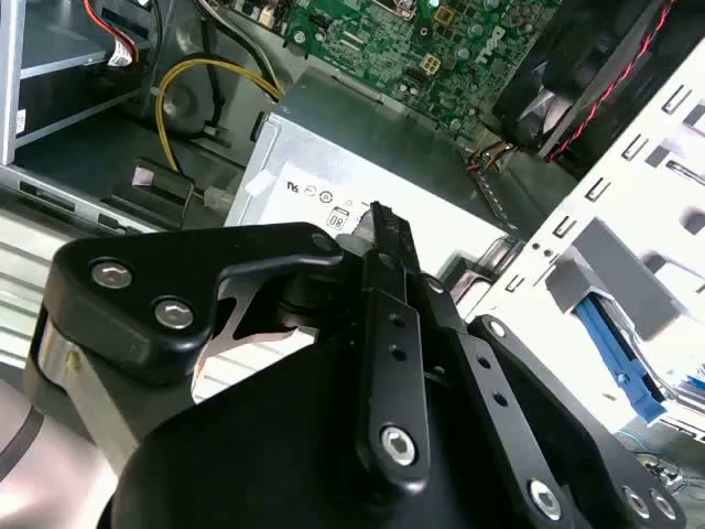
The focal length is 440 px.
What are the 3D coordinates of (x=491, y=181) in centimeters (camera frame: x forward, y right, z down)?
(29.2, 9.4, -5.4)

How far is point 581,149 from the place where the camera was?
0.651ft

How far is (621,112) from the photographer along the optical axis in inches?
7.32

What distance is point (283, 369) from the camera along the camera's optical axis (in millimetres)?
81

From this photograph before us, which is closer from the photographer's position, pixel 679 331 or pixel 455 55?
pixel 679 331

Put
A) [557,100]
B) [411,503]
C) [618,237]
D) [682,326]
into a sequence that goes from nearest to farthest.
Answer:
[411,503]
[557,100]
[682,326]
[618,237]

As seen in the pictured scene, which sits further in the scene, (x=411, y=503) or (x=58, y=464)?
(x=58, y=464)

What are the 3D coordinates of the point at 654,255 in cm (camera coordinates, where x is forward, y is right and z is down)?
(39.5, 27.7, -0.6)

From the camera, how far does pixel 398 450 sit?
6.6cm

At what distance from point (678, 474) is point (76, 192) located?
2.399 meters

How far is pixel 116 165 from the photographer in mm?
285

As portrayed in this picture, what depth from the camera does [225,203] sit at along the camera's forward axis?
0.947 feet

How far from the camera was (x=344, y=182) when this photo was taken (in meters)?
0.213

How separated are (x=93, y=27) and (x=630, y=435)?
2.111m

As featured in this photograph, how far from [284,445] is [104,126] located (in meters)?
0.326

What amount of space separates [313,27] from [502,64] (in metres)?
0.137

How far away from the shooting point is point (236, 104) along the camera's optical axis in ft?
1.128

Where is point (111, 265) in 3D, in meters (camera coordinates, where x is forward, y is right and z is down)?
(0.080, -0.044, 0.001)

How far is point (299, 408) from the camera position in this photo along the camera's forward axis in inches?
2.90

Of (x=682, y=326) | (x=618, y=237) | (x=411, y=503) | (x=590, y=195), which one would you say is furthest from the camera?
(x=618, y=237)

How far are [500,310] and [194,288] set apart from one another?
0.615 ft

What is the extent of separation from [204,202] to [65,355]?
0.225 m
